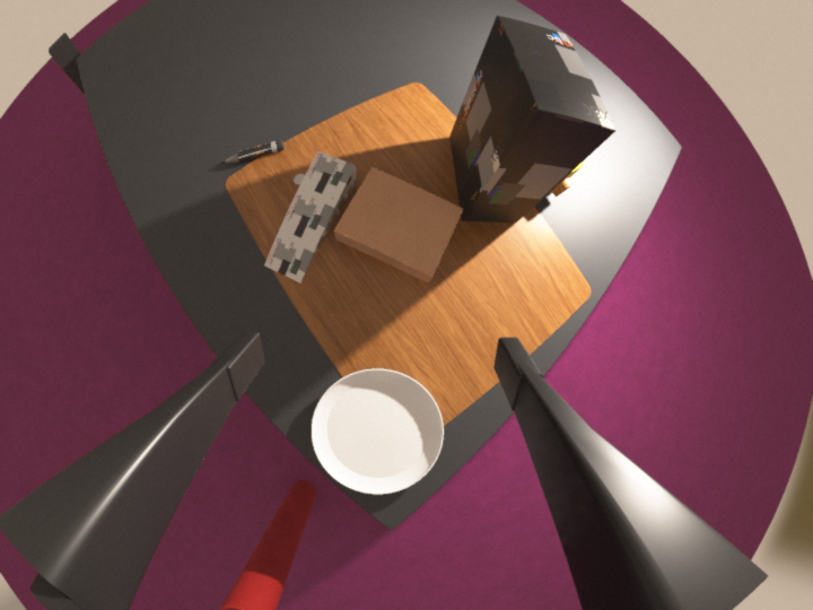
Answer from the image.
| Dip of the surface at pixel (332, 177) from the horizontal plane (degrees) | 16 |
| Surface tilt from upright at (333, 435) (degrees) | 89 |
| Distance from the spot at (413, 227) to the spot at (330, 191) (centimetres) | 12.2 |
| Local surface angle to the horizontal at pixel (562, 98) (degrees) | 0 |
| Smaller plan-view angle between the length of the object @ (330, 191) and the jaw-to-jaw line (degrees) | 67 |
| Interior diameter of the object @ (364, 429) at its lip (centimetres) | 16.4 |
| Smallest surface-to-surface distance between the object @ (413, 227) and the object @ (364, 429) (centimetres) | 12.4 |
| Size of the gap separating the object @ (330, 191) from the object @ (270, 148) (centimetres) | 7.3 |
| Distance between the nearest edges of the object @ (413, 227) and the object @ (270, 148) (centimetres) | 15.0 |
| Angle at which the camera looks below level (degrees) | 79 |
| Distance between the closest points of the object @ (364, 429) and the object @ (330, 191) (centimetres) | 13.7 |
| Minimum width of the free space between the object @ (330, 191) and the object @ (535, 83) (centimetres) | 15.0 |
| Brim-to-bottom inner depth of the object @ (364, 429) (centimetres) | 1.4 |
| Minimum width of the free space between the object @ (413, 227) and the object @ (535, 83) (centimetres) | 0.6 |
